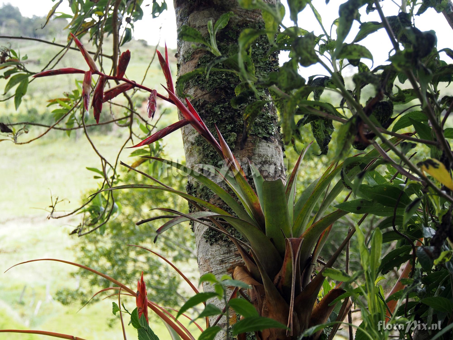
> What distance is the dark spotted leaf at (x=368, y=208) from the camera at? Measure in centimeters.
70.1 centimeters
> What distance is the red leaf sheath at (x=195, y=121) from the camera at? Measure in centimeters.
74.9 centimeters
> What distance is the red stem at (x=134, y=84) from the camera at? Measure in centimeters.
72.3 centimeters
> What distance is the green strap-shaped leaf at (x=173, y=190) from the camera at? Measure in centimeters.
77.2 centimeters
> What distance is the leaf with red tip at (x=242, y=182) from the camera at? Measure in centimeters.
79.0 centimeters
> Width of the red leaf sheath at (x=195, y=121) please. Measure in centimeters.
1.8 centimeters
